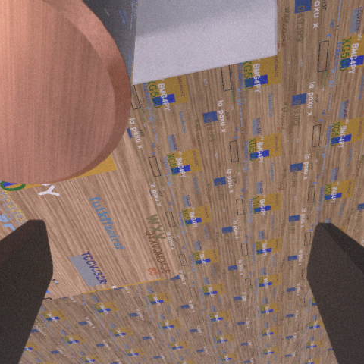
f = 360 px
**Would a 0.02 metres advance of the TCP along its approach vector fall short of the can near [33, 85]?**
no

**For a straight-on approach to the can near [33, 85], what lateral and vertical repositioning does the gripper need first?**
left by 0.038 metres and up by 0.043 metres

